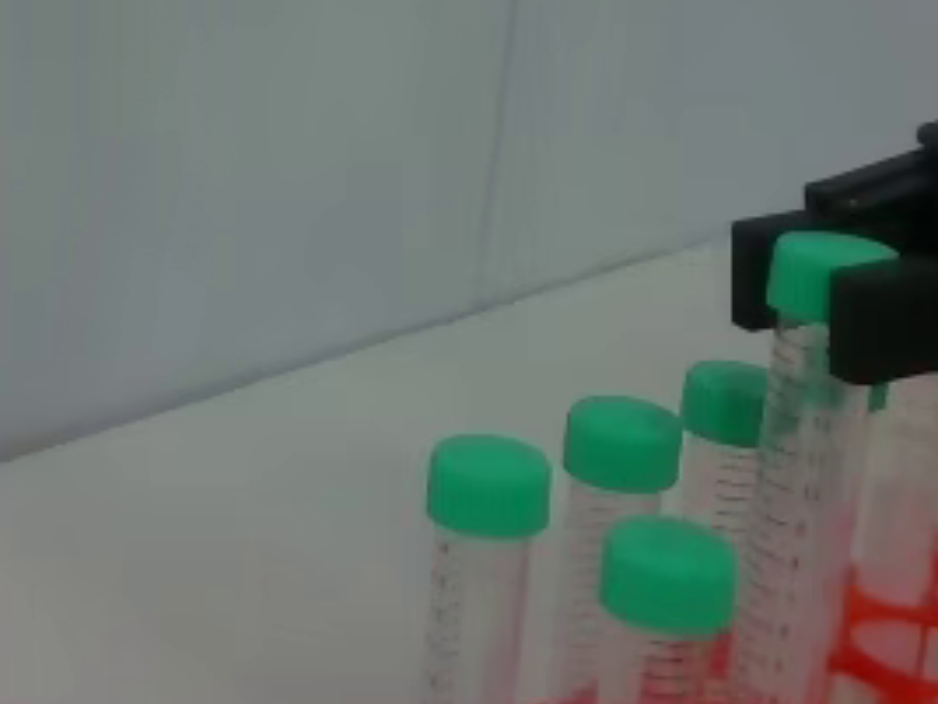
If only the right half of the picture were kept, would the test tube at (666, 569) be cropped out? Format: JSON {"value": "no"}
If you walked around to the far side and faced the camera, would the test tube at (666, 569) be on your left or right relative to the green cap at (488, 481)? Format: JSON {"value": "left"}
